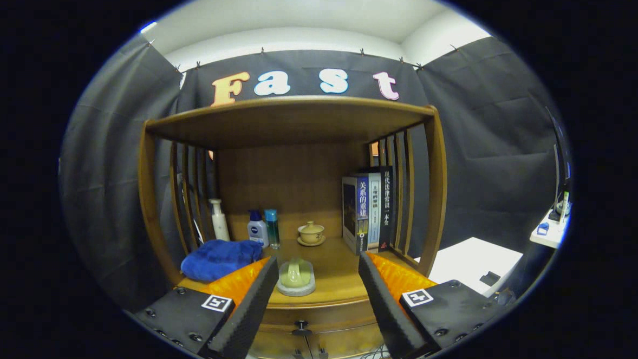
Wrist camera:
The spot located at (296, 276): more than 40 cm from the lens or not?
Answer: No.
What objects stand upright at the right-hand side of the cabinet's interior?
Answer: Books
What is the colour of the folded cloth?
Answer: Blue
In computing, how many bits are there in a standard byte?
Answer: Eight
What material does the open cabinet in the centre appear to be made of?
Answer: Wood
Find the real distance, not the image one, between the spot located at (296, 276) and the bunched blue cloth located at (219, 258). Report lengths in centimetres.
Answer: 19.1
